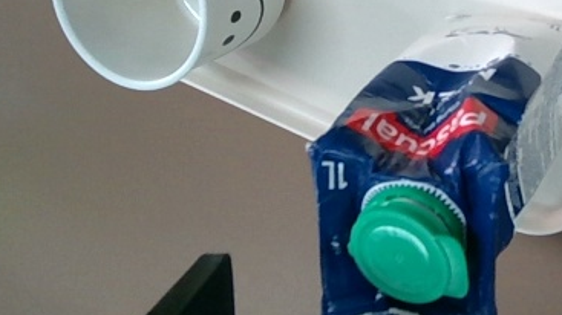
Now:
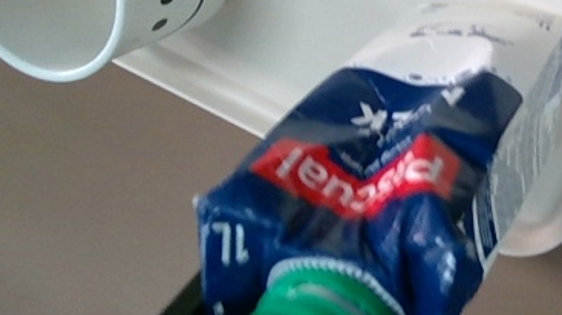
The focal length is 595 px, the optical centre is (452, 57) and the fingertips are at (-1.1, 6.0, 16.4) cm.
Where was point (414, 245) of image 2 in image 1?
[471, 168]
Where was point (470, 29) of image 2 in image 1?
[495, 30]
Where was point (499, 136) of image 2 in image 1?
[524, 107]
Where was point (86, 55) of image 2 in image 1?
[169, 67]
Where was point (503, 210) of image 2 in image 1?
[527, 179]
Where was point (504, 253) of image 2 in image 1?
[525, 232]
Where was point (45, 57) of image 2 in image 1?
[132, 69]
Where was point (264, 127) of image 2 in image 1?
[311, 131]
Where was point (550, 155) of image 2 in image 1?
out of view
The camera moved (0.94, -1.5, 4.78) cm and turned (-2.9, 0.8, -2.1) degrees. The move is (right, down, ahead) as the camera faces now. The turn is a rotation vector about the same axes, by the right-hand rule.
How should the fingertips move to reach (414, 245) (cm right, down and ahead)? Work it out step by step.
Match in image 1: (471, 168)
Lens distortion: small
Without the rotation = (471, 168) rotated by (2.9, -0.8, 2.1) degrees = (459, 138)
Shift in y = 138 − 245 = -107 px
Pixels from centre = 138 − 57 = 81 px
Depth = (focal length × move down − pixels from centre × move ahead) / shift = (595 × (-1.5) − 81 × 4.78) / (-107) = (-892.5 − 387.18) / (-107) = -1279.68 / (-107) = 12.0 cm
Right of the camera = (x − centre x) × depth / focal length = (414 − 452) × 12.0 / 595 = -0.8 cm
Down from the camera = (y − centre y) × depth / focal length = (245 − 57) × 12.0 / 595 = 3.8 cm
From the fingertips = (right, down, depth) − fingertips = (-0.8, 3.8, 12.0) − (-1.1, 6.0, 16.4) = (0.3, -2.2, -4.4) cm
Would the fingertips close on that exact spot? no
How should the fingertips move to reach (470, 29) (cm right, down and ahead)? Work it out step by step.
Match in image 1: (495, 30)
Lens distortion: small
Without the rotation = (495, 30) rotated by (2.9, -0.8, 2.1) degrees = (488, 1)
Shift in y = 1 − 29 = -28 px
Pixels from centre = 1 − 57 = -56 px
Depth = (focal length × move down − pixels from centre × move ahead) / shift = (595 × (-1.5) − (-56) × 4.78) / (-28) = (-892.5 − (-267.68)) / (-28) = -624.82 / (-28) = 22.3 cm
Right of the camera = (x − centre x) × depth / focal length = (470 − 452) × 22.3 / 595 = 0.7 cm
Down from the camera = (y − centre y) × depth / focal length = (29 − 57) × 22.3 / 595 = -1.0 cm
From the fingertips = (right, down, depth) − fingertips = (0.7, -1.0, 22.3) − (-1.1, 6.0, 16.4) = (1.8, -7.0, 5.9) cm
Would the fingertips close on that exact spot? no
